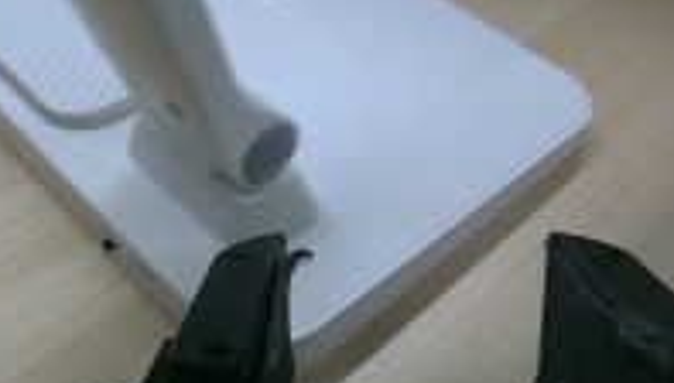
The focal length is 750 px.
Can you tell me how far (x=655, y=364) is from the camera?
72mm

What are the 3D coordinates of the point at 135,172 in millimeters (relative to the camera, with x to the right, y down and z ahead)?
(-45, -4, 167)

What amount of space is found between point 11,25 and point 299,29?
0.074 meters

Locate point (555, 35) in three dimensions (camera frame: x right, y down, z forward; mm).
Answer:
(69, -49, 235)

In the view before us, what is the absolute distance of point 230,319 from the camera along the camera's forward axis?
8.0cm

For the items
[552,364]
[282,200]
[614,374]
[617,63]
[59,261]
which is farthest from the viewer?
[617,63]

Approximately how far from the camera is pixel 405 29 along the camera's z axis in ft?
0.696

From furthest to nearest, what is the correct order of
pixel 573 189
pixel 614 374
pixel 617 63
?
pixel 617 63 > pixel 573 189 > pixel 614 374

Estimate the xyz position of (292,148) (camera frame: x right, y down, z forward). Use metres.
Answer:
(-0.008, -0.008, 0.144)

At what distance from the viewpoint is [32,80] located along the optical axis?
0.593 ft

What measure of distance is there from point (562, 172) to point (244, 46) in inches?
3.58

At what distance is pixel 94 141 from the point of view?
0.173m

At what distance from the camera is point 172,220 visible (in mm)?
159

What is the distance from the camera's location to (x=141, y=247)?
15.5cm

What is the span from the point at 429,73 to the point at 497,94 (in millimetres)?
19

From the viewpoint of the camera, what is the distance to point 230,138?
131 mm

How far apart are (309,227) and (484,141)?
0.168ft

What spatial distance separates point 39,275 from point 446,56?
117 millimetres

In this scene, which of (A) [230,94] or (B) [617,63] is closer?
(A) [230,94]

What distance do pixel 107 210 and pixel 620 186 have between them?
0.128 metres

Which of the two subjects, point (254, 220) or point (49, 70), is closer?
point (254, 220)

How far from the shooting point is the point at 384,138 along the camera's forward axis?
0.181 metres

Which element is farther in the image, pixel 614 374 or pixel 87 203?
pixel 87 203
